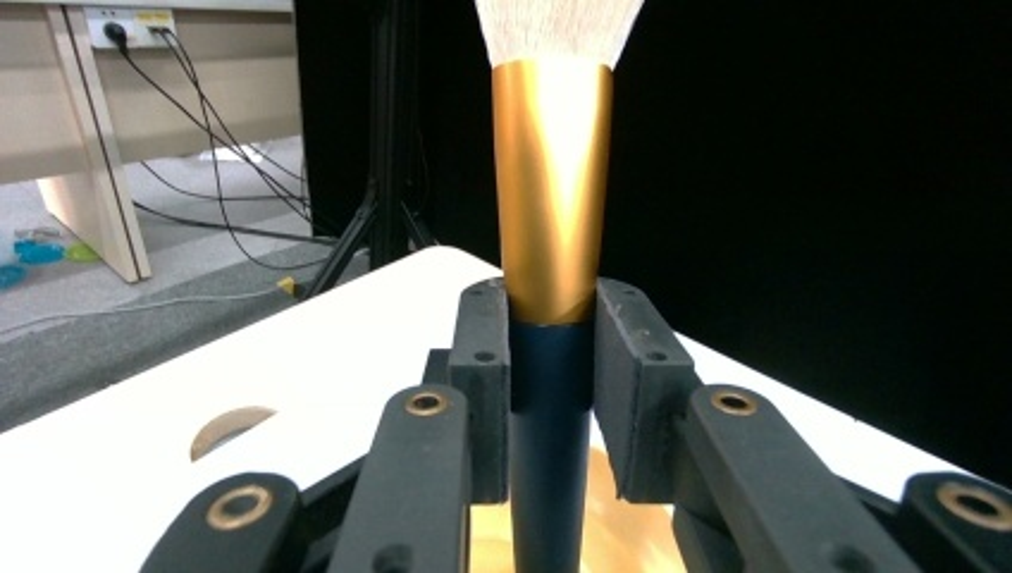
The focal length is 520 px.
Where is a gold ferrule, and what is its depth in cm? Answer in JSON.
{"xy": [550, 91], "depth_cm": 8.0}
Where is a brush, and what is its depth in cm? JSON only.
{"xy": [552, 39], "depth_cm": 7.9}
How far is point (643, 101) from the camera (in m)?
0.79
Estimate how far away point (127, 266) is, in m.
1.41
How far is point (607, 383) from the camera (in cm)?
8.7
